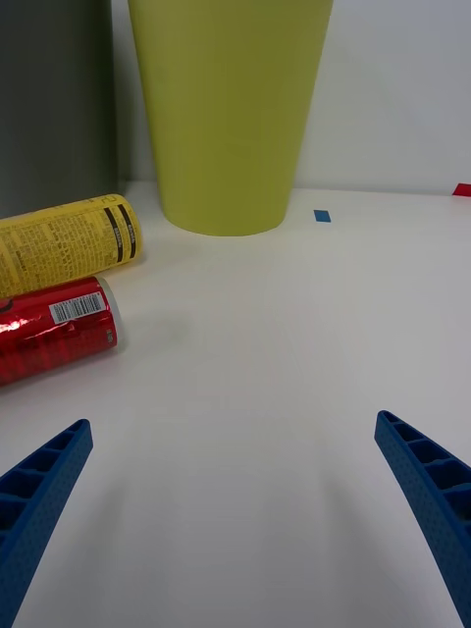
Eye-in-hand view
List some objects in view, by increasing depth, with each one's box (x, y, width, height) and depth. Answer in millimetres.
- red soda can: [0, 277, 122, 109], 233 mm
- yellow can: [0, 194, 142, 104], 301 mm
- yellow-green bin: [129, 0, 204, 236], 333 mm
- dark gray bin: [0, 0, 118, 218], 387 mm

